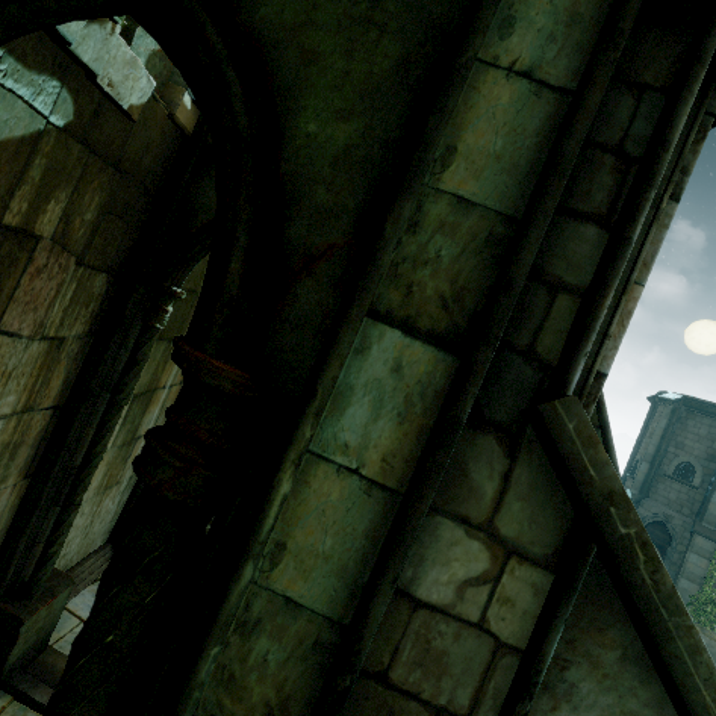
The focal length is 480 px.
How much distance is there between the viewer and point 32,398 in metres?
5.05

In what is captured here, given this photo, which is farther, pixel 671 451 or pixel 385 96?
pixel 671 451

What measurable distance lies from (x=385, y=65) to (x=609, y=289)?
1.10 meters

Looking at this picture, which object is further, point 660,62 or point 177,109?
point 177,109

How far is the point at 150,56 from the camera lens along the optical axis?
459cm

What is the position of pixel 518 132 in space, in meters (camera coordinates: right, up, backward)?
(0.54, 0.77, -1.62)

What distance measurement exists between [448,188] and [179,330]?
24.1 ft

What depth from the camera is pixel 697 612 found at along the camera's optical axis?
23.2 m

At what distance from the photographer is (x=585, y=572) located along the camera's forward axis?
168 cm

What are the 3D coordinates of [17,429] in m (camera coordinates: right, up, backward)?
(-3.65, -0.74, -5.04)

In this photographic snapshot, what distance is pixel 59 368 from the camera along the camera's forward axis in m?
5.29

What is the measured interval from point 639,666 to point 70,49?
4831 millimetres

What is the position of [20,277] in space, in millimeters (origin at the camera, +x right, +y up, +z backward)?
(-3022, 730, -4097)

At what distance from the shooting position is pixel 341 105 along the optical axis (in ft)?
5.51

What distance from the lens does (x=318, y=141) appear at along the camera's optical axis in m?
1.68

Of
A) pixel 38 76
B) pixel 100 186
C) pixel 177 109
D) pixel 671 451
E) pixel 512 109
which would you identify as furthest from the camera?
pixel 671 451

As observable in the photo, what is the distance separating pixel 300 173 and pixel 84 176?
3676 mm

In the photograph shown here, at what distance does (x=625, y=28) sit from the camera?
158cm

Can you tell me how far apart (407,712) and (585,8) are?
2.43 metres

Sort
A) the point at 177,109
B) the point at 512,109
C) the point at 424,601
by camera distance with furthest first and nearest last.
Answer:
the point at 177,109, the point at 424,601, the point at 512,109

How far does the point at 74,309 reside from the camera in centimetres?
507

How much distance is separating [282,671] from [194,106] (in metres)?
5.77

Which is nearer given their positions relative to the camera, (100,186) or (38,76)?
(38,76)
